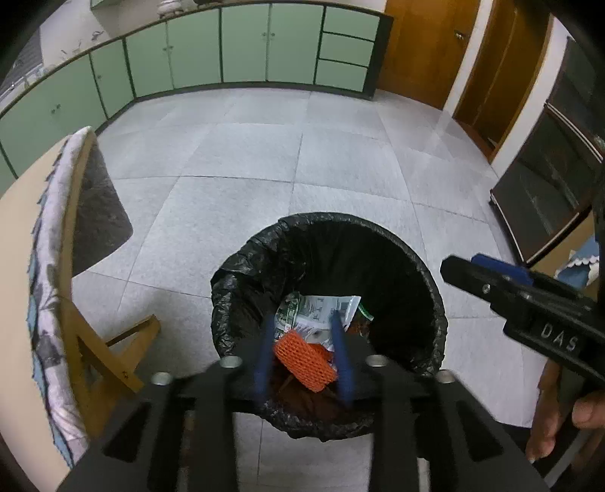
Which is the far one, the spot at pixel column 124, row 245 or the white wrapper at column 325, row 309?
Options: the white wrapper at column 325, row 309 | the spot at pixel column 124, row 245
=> the spot at pixel column 124, row 245
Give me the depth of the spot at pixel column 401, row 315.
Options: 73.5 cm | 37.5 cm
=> 37.5 cm
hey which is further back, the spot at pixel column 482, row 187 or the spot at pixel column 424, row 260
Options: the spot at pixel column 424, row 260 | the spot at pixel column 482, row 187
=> the spot at pixel column 482, row 187
